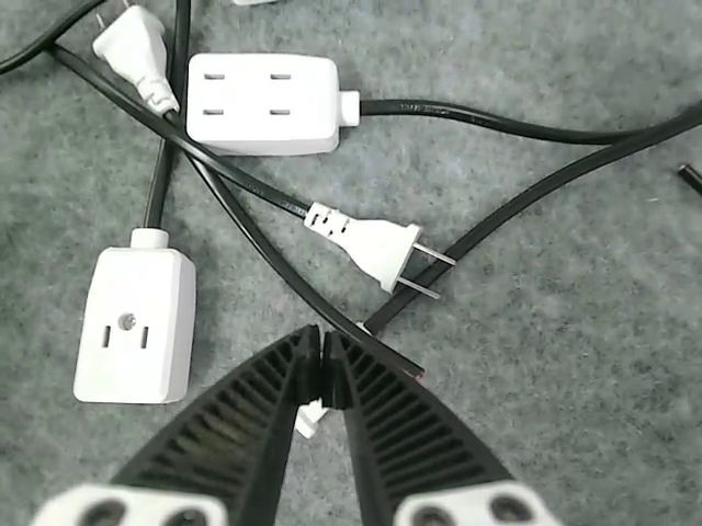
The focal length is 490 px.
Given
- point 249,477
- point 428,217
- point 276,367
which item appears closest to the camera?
point 249,477

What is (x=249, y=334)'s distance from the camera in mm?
175

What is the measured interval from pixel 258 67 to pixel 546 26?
0.348ft

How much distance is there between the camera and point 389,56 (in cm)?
18.3

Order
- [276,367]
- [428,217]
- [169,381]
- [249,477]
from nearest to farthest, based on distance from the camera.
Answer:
[249,477] → [276,367] → [169,381] → [428,217]

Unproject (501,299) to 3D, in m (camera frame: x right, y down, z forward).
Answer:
(0.049, 0.013, 0.172)

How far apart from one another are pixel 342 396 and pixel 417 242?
74mm

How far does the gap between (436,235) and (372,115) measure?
0.050 m

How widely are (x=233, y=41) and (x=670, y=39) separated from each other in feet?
0.529

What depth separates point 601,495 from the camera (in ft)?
0.539

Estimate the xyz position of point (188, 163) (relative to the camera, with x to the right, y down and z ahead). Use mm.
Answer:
(-63, -37, 181)

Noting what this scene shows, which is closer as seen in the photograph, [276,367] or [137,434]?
[276,367]

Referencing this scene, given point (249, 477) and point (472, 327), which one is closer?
point (249, 477)

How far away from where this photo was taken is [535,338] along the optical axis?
170mm

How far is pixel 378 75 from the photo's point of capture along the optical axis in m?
0.183

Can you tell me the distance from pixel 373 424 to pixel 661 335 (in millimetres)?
123

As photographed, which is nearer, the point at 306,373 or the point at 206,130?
the point at 306,373

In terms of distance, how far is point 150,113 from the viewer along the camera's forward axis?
6.68 inches

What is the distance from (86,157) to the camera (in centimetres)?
18.3

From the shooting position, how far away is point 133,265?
0.161 metres

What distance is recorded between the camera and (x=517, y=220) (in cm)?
17.5

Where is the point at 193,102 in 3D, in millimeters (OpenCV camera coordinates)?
(-56, -54, 165)

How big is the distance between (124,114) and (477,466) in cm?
17.3
